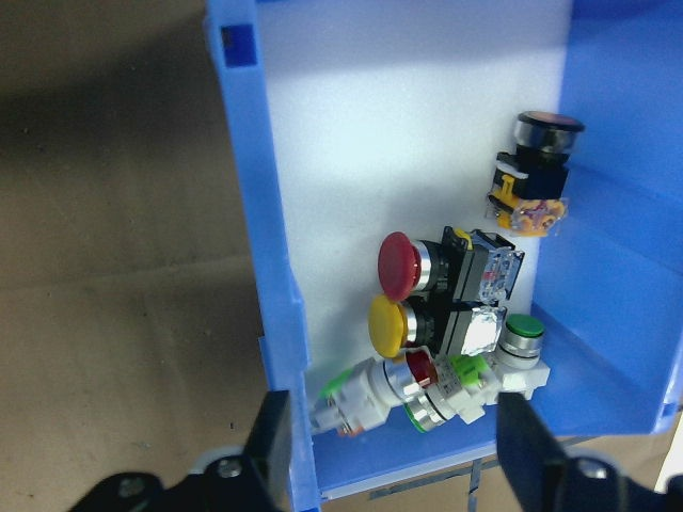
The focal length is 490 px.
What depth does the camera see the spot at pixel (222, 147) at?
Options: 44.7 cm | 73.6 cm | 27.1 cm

27.1 cm

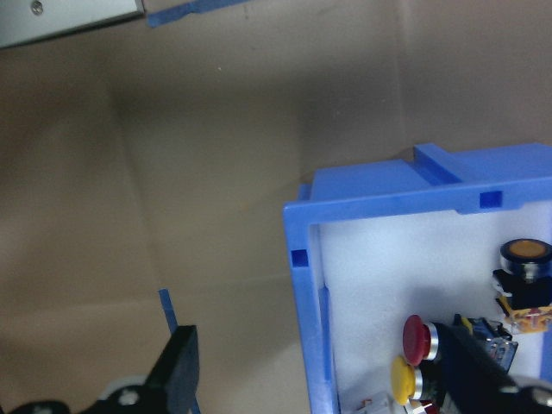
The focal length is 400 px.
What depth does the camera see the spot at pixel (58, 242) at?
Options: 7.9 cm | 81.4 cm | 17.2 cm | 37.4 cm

37.4 cm

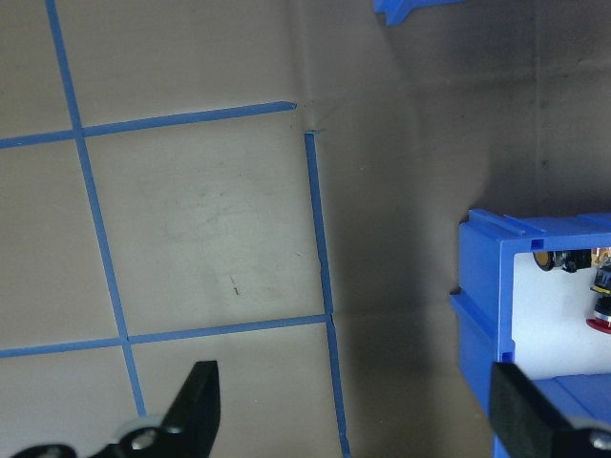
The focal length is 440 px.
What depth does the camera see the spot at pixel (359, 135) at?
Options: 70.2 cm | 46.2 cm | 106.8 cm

46.2 cm

